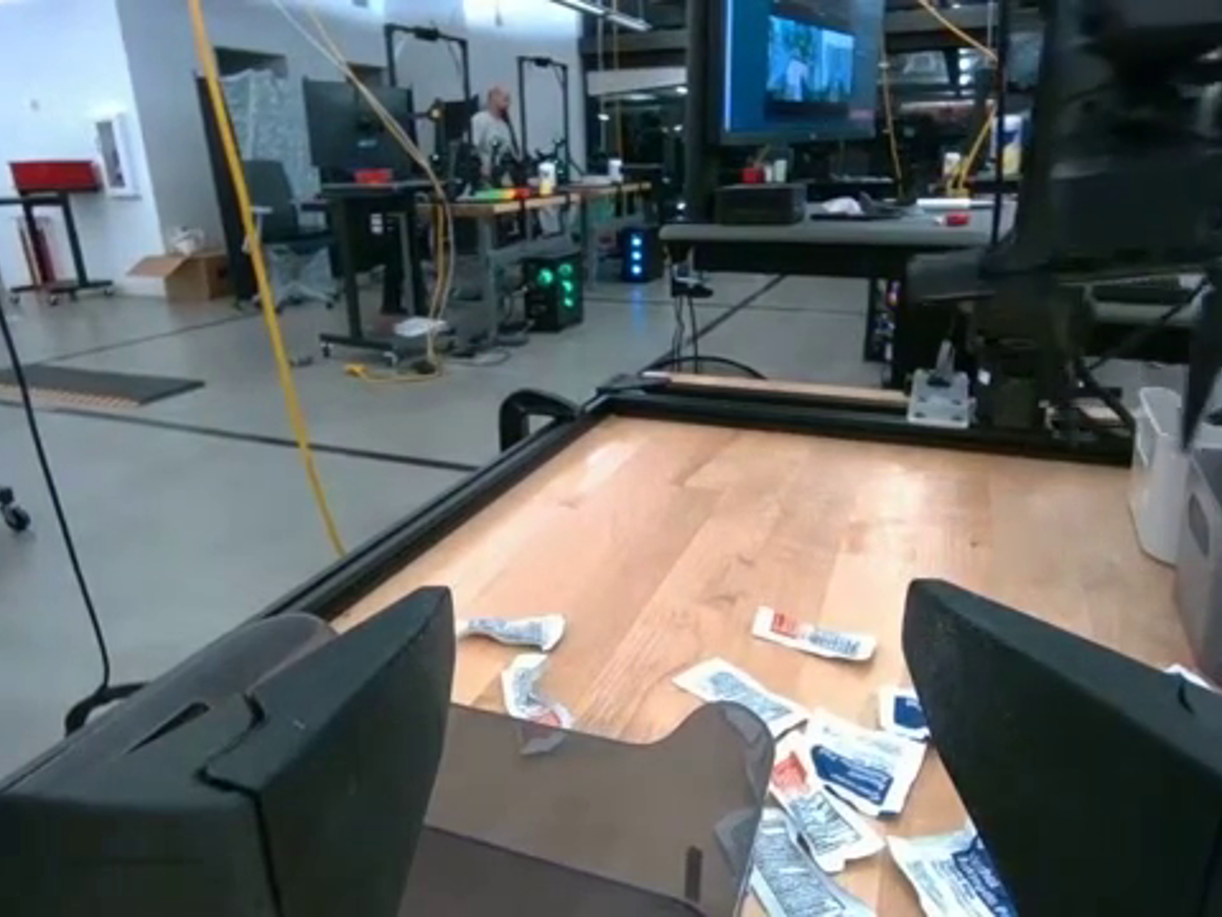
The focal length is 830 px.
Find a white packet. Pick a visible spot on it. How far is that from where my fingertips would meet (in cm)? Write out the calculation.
Where the fingertips would meet: at (674, 611), depth ~ 11.0 cm
White packet: at (719, 683), depth ~ 39.6 cm
Ahead = object depth - fingertip depth = 39.6 - 11.0 = 28.6 cm
Right of the fingertips ~ 4.8 cm
Down from the fingertips ~ 8.5 cm
Total distance = sqrt(ahead**2 + right**2 + down**2) = sqrt(28.6**2 + 4.8**2 + 8.5**2) = 30.2 cm
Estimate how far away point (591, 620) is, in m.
0.456
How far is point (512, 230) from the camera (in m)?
4.906
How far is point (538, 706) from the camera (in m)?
0.382
